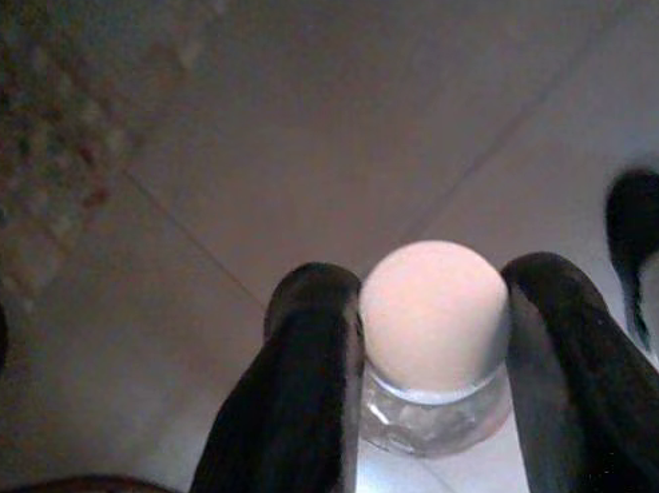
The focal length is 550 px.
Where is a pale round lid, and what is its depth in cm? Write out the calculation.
Pixel: (432, 299)
Endpoints: (434, 241), (434, 392)
Span in the image = 392 − 241 = 151 px
Real span ≈ 2.5 cm
Distance from the camera = focal length × real span ÷ span in the image = 550 × 2.5 ÷ 151 = 9.1 cm
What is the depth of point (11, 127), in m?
0.793
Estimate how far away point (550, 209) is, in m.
0.607
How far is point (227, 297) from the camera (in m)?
0.764
